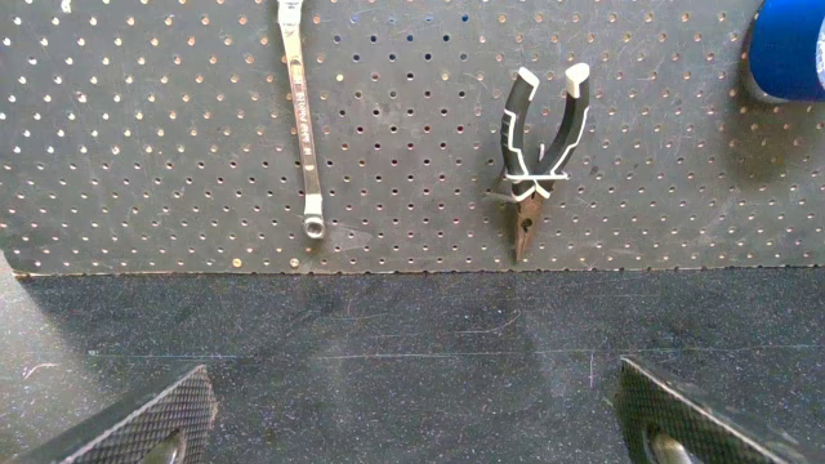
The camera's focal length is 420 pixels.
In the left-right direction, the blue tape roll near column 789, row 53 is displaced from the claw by 24.0 cm right.
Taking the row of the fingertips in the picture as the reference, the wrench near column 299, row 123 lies above it.
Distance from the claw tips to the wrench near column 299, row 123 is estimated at 25.7 cm.
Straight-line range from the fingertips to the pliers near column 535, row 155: 27.7 cm.
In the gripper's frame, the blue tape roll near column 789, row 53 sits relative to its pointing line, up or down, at 5.8 cm up.
